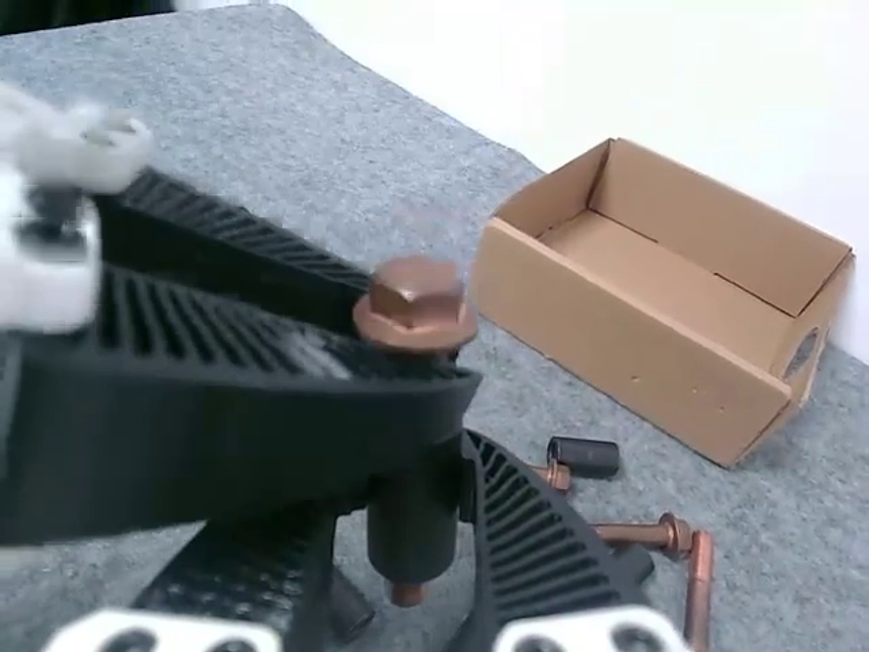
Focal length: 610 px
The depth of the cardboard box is eighteen inches.
